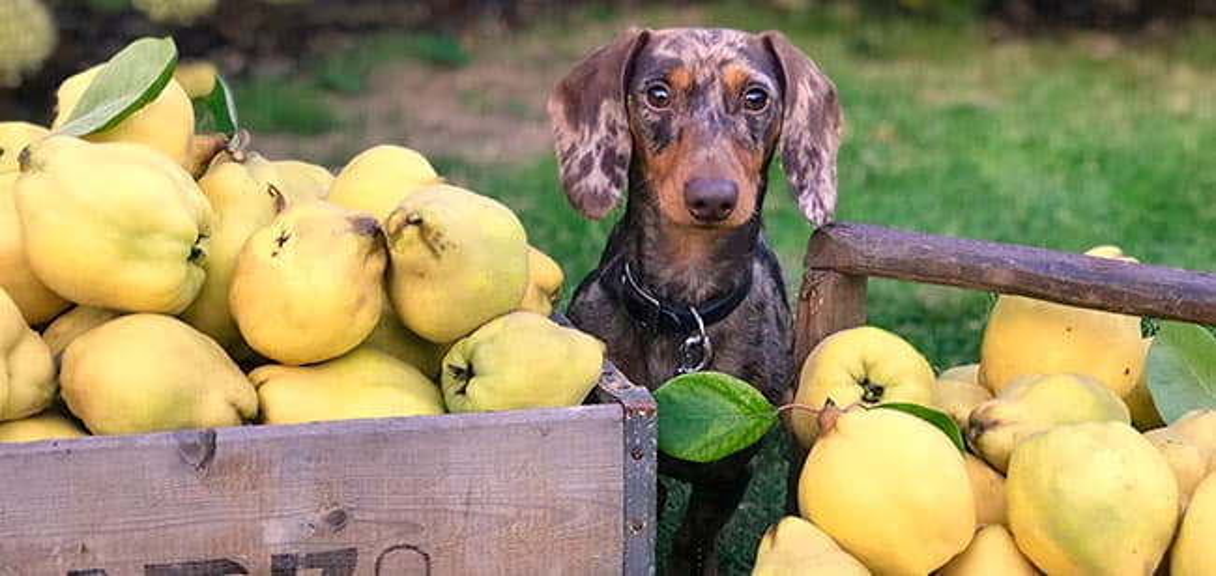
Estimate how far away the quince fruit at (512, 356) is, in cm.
210.4
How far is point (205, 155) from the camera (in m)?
2.326
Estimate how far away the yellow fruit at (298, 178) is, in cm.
255.9
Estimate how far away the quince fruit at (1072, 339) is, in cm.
257.4
